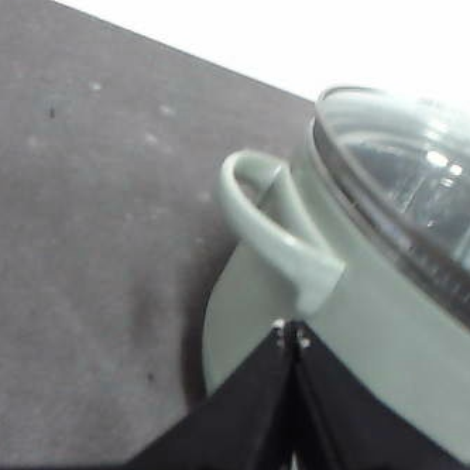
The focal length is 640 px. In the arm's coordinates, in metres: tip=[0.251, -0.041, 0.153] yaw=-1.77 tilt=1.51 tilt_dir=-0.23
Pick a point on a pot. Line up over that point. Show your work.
Pot: at (432, 290)
Going straight down, the gripper lands: below the picture
Error right in the picture ≈ 0.051 m
Error up in the picture ≈ 0.063 m
Picture right, in the arm's axes = (cos(yaw), sin(yaw)) = (cos(-1.77), sin(-1.77)) = (-0.198, -0.980)
Picture up, in the arm's axes = (-sin(yaw), cos(yaw)) = (0.980, -0.198)
Move = error right × picture right + error up × picture up = 0.051 × (-0.198, -0.980) + 0.063 × (0.980, -0.198) = (0.052, -0.062) m
New position = tip + move = (0.251, -0.041) + (0.052, -0.062) = (0.303, -0.103) m
Distance to move = √(0.052² + (-0.062)²) = 0.081 m
Lined up already (within 0.02 m)? 0.081 ≥ 0.02, so no
